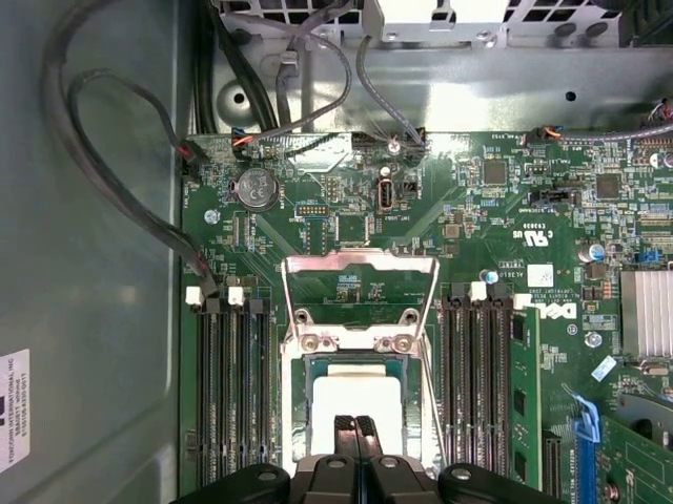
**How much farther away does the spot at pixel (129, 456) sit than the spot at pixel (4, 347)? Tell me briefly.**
by 6.3 cm

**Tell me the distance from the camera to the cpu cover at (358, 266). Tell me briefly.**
21.2 cm from the camera.

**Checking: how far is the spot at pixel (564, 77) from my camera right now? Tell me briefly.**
That's 22.9 cm.

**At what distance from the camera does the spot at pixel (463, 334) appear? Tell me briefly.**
It's about 20.7 cm away.

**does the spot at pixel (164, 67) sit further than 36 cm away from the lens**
nope

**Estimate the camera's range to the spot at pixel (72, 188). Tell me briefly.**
Depth: 13.3 cm.

